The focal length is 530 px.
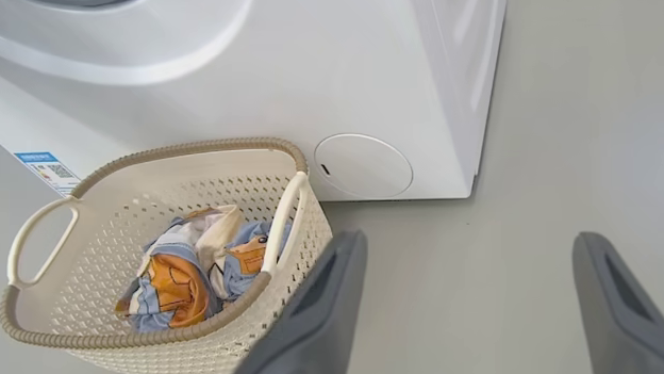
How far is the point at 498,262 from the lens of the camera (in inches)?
19.28

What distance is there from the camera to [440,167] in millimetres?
504

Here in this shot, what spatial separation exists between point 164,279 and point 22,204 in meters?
0.467

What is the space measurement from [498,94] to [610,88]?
135 mm

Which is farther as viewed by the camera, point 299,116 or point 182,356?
point 299,116

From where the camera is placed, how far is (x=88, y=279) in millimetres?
601

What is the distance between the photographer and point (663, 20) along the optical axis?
61.0cm

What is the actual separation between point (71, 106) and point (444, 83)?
38.7cm

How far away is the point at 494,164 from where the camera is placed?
568mm

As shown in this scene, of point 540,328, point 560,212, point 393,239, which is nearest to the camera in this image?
point 540,328

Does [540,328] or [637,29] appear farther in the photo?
[637,29]

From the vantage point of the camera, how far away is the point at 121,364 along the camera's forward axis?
0.486 m

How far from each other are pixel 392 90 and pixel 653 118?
304mm

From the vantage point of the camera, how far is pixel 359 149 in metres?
0.519

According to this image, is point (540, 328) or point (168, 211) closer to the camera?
point (540, 328)

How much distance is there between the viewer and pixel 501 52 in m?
0.689

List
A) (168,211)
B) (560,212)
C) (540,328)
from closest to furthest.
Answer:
(540,328) < (560,212) < (168,211)

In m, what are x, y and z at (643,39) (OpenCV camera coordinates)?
(0.389, -0.185, 0.601)

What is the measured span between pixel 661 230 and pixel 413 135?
244 mm

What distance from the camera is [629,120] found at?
1.737 ft

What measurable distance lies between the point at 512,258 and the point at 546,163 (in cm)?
12.3

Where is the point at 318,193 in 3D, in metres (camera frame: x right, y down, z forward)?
(-0.012, 0.008, 0.601)

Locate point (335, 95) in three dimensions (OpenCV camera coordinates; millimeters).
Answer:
(4, -79, 471)
